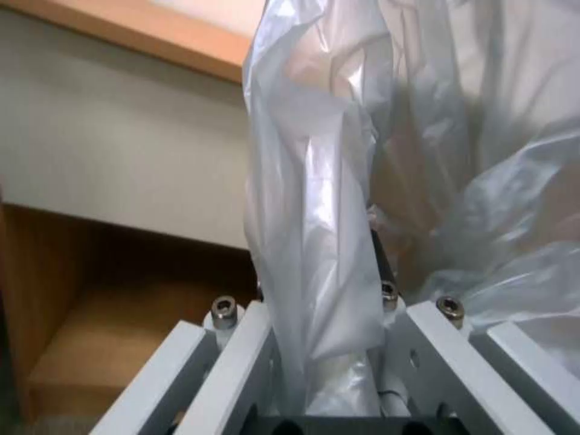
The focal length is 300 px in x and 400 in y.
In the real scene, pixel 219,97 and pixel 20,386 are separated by 41.2 cm, point to point.
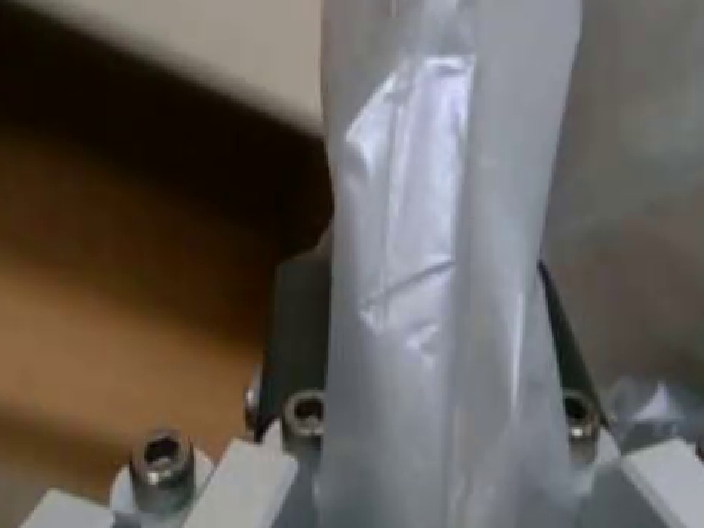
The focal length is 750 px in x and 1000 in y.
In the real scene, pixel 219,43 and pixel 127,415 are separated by 22.3 cm, point to point.
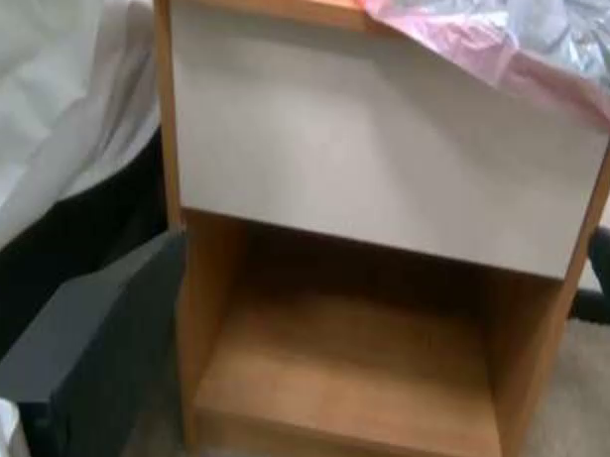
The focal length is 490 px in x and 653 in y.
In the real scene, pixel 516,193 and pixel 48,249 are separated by 38.4 cm, point to point.
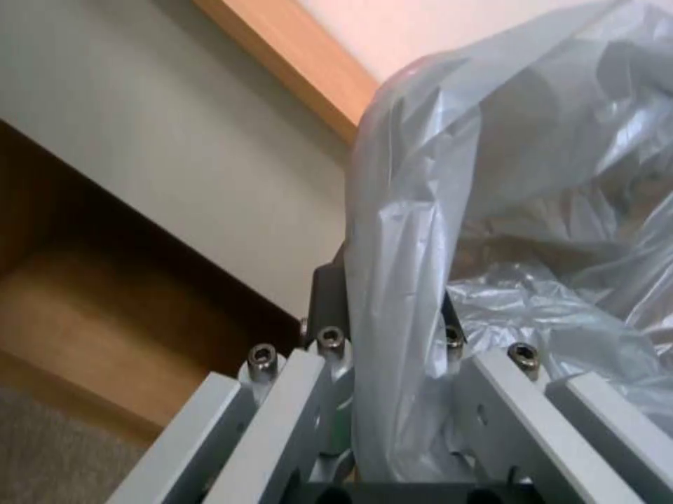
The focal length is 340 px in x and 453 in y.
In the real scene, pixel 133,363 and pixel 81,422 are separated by 7.3 cm, point to point.
